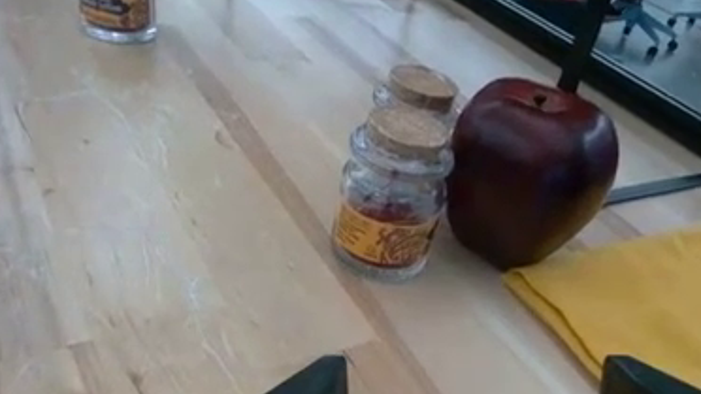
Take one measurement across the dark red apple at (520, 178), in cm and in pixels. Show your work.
Actual span: about 7.3 cm
Endpoints: (482, 256), (564, 93)
Span in the image = sqrt((564 - 482)^2 + (256 - 93)^2) = 182 px
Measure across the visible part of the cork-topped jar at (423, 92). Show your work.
Actual span: about 3.2 cm
Endpoints: (384, 82), (459, 102)
Span in the image = sqrt((459 - 384)^2 + (102 - 82)^2) = 78 px
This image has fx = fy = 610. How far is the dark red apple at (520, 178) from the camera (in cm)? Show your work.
Depth = focal length * actual span / span in the image = 610 * 7.3 / 182 = 24.5 cm
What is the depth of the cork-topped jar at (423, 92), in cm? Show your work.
Depth = focal length * actual span / span in the image = 610 * 3.2 / 78 = 25.0 cm
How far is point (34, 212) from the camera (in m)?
0.228
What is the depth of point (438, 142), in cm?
21.9
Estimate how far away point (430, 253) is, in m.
0.266
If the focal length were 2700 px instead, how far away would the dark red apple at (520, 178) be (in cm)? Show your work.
Depth = focal length * actual span / span in the image = 2700 * 7.3 / 182 = 108.3 cm
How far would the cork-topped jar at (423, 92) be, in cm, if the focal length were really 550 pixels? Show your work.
Depth = focal length * actual span / span in the image = 550 * 3.2 / 78 = 22.6 cm
